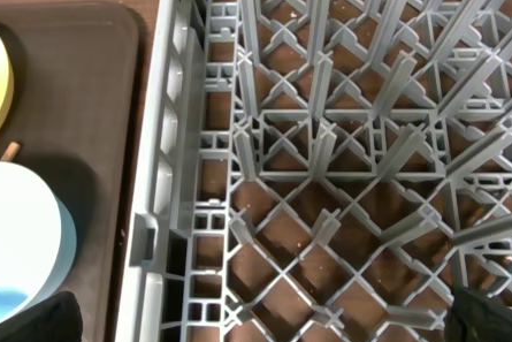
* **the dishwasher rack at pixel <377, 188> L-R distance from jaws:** 3.7 in right
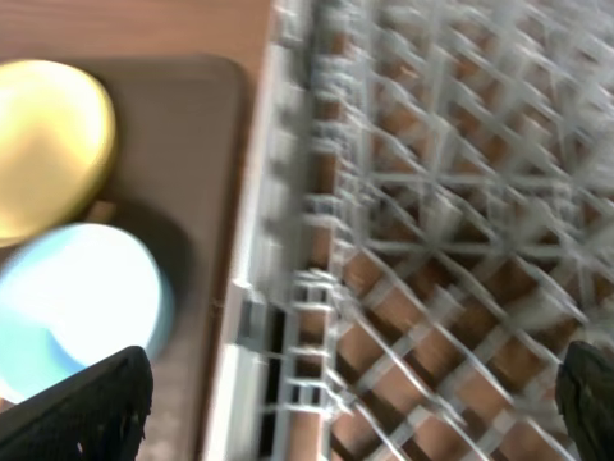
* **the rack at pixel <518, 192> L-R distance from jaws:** 5.1 in right
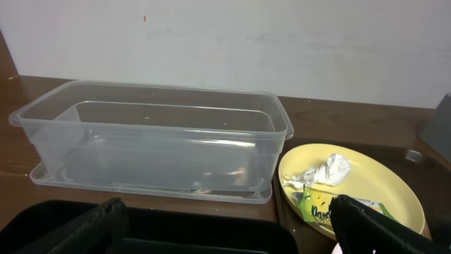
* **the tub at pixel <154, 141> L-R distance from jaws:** 3.3 in left
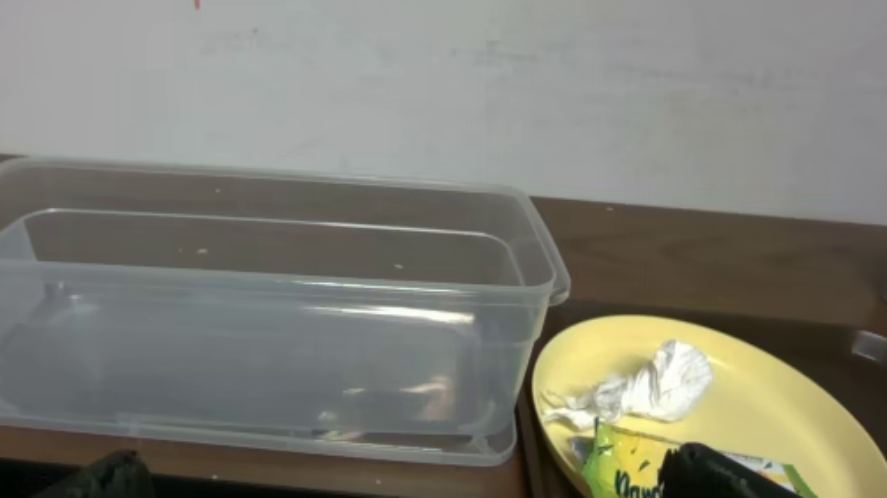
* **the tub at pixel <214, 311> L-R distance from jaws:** 3.4 in left
